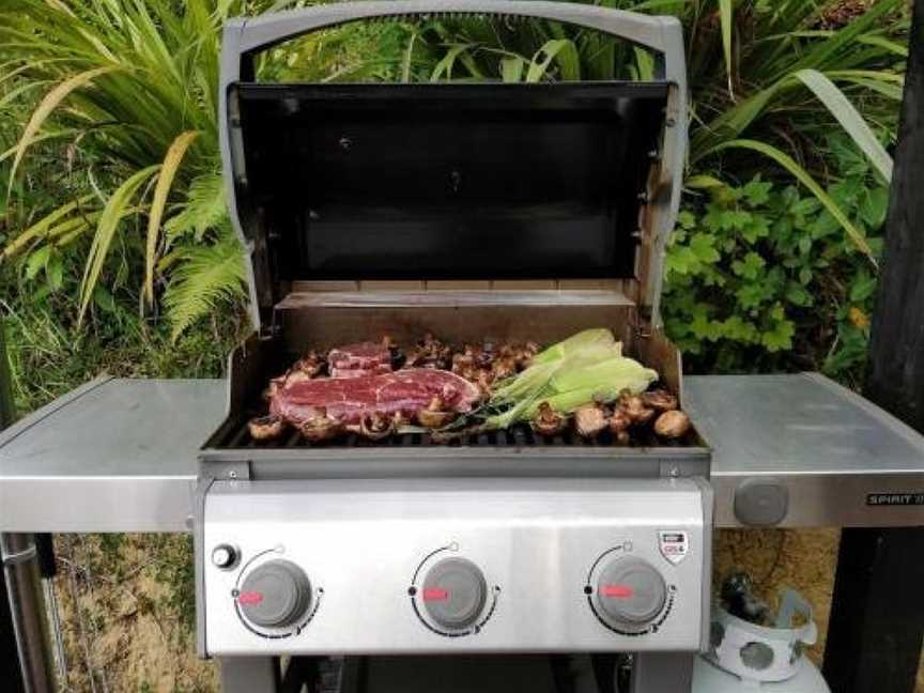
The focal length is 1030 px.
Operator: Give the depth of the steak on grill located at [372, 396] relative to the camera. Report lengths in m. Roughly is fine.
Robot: 1.3m
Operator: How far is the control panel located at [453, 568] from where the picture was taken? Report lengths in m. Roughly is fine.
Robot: 1.1m
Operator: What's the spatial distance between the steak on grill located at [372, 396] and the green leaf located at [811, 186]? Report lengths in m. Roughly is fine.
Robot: 0.8m
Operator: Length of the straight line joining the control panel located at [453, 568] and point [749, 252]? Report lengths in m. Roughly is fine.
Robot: 0.9m
